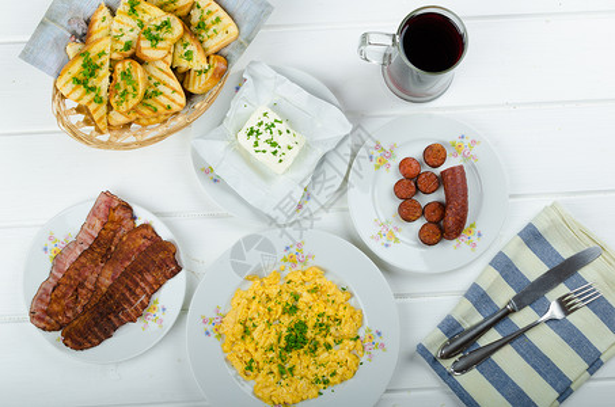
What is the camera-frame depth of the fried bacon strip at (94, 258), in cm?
92.5
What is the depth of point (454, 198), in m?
0.887
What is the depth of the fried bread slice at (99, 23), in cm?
83.0
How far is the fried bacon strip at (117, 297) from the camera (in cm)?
90.5
